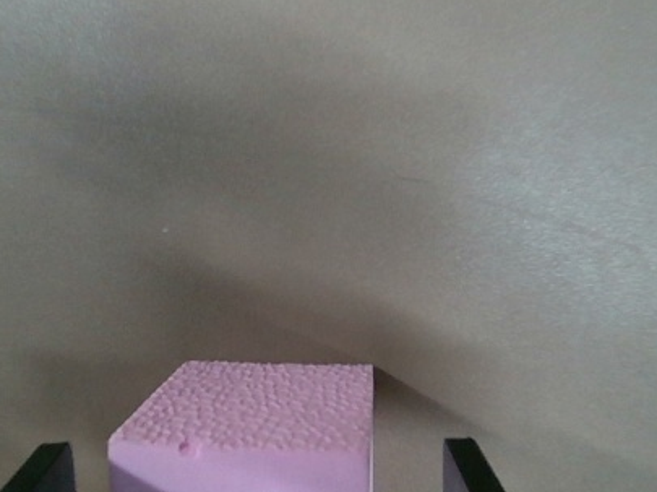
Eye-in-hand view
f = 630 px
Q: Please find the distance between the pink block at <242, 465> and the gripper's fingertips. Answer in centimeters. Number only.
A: 3
